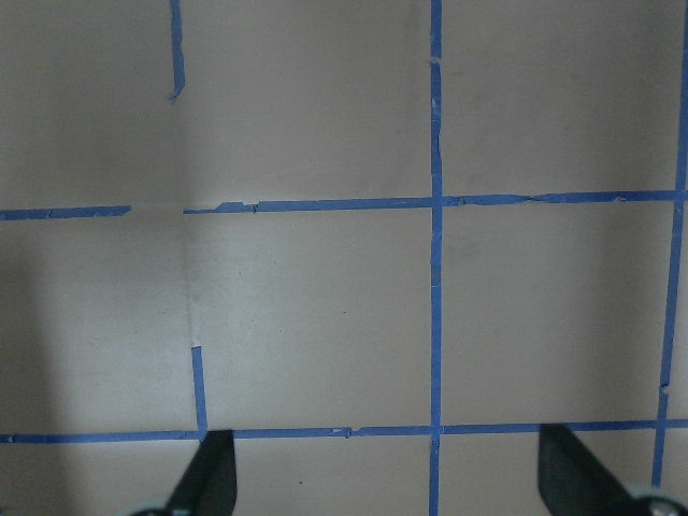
Prompt: What's the camera's distance to point (62, 413)? Measure in centimetres. Digits only.
Response: 52.9

Prompt: What's the camera's distance to point (627, 306)? Measure in centimetres. Digits only.
Response: 50.7

Prompt: What's the camera's distance to point (214, 335)? Measure in centimetres. Digits only.
Response: 51.5

Prompt: What's the camera's distance to point (131, 244)? Measure in centimetres. Digits only.
Response: 50.1

Prompt: What's the camera's distance to point (620, 230)? Measure in centimetres. Digits only.
Response: 49.5

